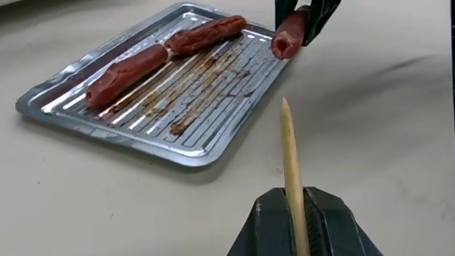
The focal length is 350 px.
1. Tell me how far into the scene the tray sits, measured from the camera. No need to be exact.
It's 10 in away.
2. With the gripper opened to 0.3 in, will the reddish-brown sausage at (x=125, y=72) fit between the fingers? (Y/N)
N
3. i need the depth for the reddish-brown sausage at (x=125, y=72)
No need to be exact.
10 in or so.
